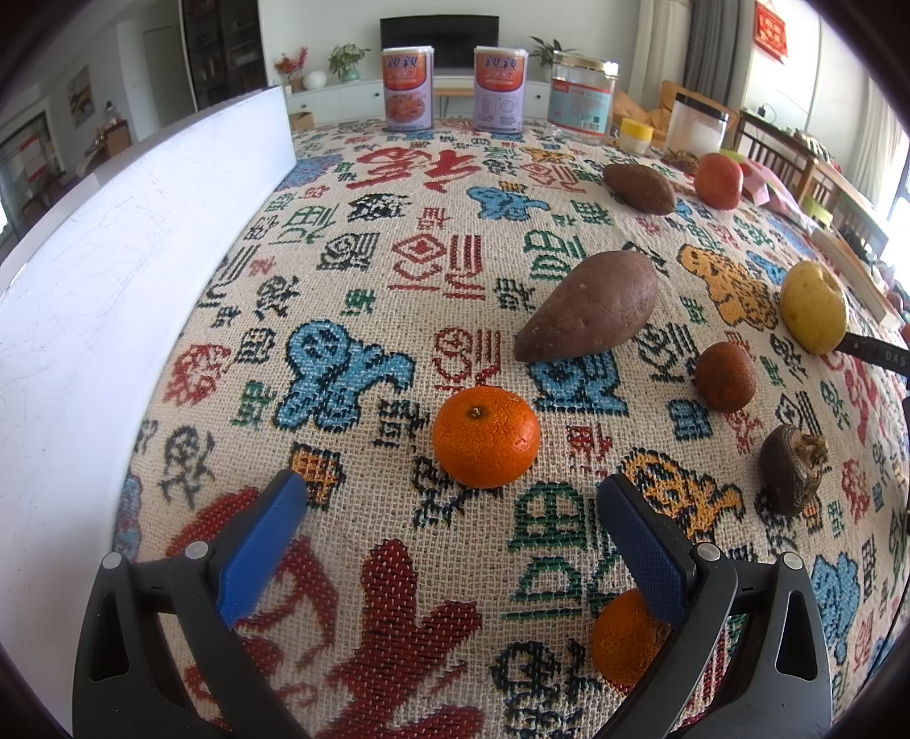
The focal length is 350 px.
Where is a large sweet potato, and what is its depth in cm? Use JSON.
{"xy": [591, 307], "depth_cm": 12.4}
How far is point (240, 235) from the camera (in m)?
0.219
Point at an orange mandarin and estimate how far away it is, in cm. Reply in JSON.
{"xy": [485, 437], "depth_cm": 9.9}
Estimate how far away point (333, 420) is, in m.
0.128
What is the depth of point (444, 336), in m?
0.154
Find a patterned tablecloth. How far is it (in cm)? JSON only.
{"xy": [444, 239], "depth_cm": 20.1}
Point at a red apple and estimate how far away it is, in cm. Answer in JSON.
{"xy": [718, 179], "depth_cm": 24.7}
